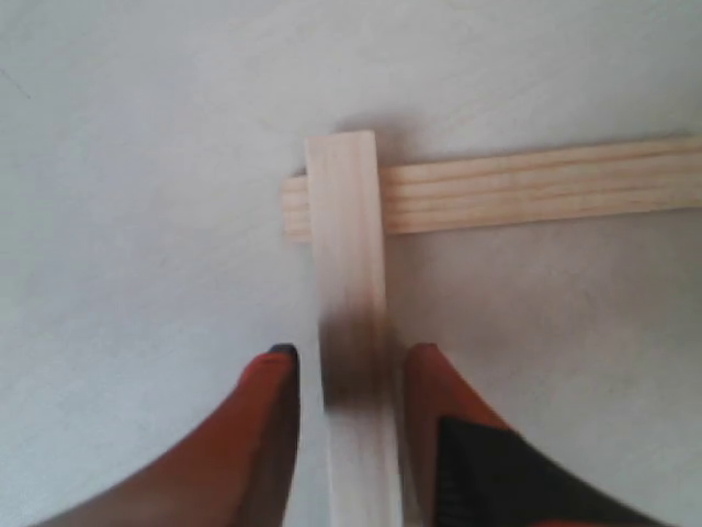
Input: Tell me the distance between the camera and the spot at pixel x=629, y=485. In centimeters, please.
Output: About 14 centimeters.
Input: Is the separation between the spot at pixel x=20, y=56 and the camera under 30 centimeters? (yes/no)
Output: Yes.
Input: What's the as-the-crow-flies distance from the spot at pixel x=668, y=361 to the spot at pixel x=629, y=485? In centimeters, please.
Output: About 3 centimeters.
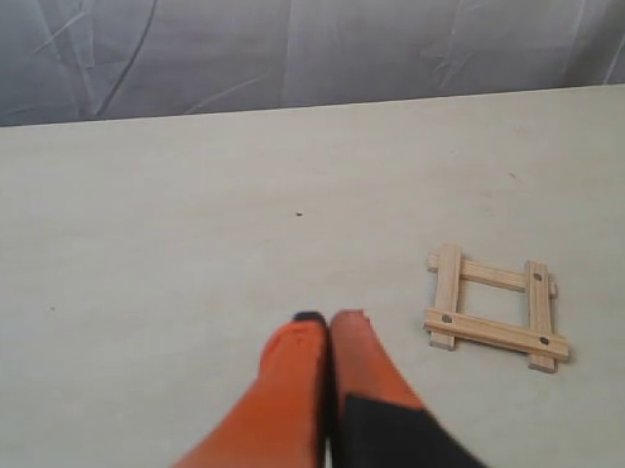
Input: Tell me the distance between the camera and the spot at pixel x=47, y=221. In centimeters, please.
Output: About 53 centimeters.
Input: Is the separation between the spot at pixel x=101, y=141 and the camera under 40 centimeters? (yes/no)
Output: No.
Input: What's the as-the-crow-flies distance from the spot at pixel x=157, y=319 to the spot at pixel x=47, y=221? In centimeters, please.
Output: About 15 centimeters.
